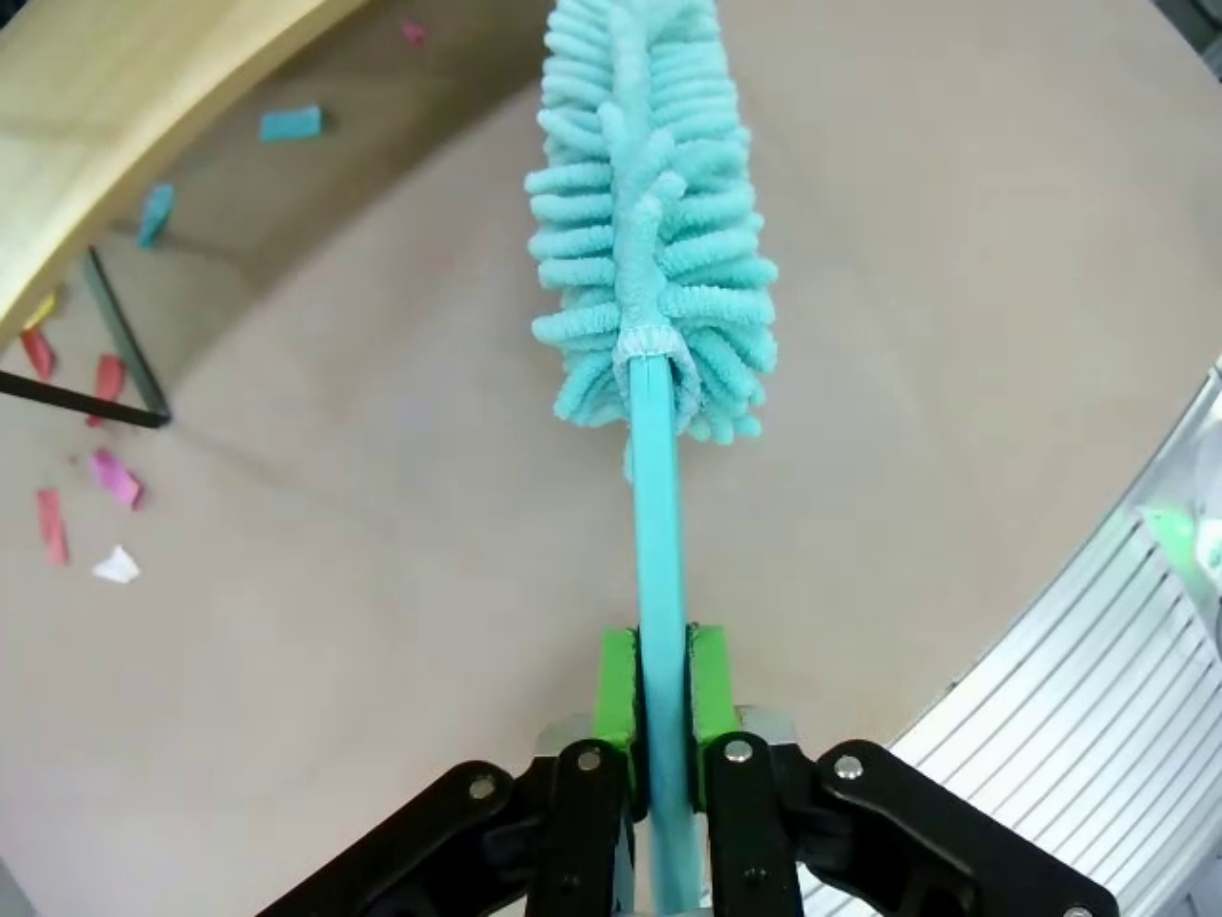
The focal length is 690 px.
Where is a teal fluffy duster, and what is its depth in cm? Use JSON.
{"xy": [642, 199], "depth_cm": 15.1}
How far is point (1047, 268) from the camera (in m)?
0.350
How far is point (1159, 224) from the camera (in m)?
0.353
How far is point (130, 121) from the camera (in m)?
0.193
